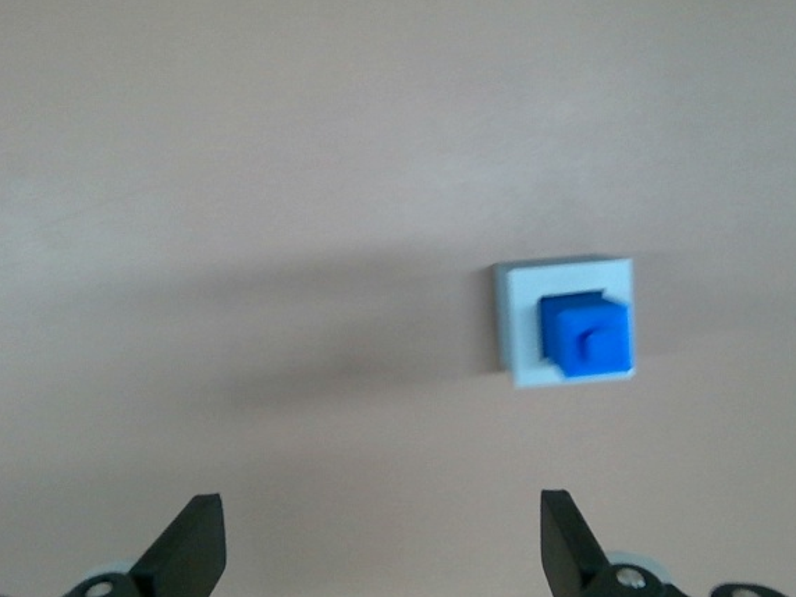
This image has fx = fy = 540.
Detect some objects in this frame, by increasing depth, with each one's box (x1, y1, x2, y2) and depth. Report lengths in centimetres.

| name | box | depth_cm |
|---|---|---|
| blue block | [494, 256, 635, 387] | 36.8 |
| light blue square block | [494, 256, 635, 387] | 40.4 |

